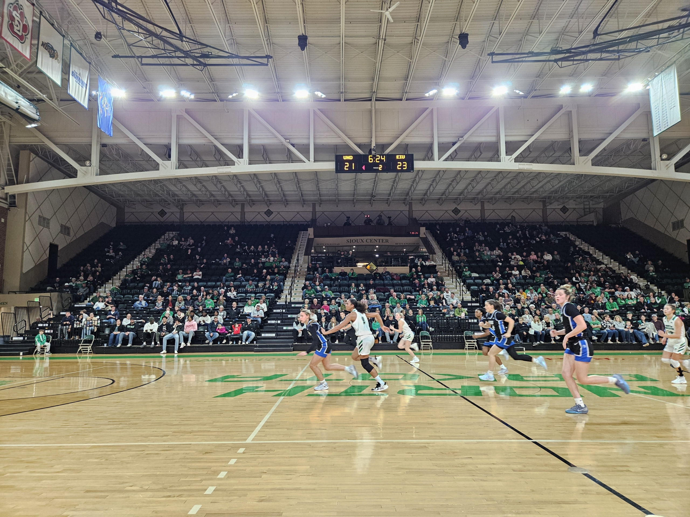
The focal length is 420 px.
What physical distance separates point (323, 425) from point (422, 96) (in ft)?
56.2

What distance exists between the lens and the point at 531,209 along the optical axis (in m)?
37.1

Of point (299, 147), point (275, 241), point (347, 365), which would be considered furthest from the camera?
point (275, 241)

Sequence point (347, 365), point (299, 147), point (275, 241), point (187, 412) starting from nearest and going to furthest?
point (187, 412), point (347, 365), point (299, 147), point (275, 241)

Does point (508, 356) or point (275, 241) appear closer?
point (508, 356)

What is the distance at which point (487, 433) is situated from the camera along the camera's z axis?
515cm

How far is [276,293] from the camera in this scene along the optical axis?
23.0 metres

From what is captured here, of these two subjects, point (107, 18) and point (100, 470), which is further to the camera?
point (107, 18)

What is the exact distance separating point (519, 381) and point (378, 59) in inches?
498

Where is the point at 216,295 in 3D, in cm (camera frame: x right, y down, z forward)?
(-655, 189, 2155)

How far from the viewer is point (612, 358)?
46.8ft

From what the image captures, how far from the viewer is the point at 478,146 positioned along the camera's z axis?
23594 millimetres

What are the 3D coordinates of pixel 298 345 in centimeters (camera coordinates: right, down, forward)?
(-197, 370, 1802)

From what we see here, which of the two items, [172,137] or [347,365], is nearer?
[347,365]

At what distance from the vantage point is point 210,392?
27.2 feet

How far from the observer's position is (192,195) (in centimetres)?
3403

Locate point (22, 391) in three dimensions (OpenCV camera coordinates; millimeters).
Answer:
(-6608, 2739, 8680)

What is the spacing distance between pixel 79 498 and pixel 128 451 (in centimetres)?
122

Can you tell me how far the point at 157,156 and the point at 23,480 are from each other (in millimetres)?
18167

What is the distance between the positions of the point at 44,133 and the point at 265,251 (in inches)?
552

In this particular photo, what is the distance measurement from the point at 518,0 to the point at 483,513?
594 inches

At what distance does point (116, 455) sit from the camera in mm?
4434

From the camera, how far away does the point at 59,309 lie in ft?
72.3
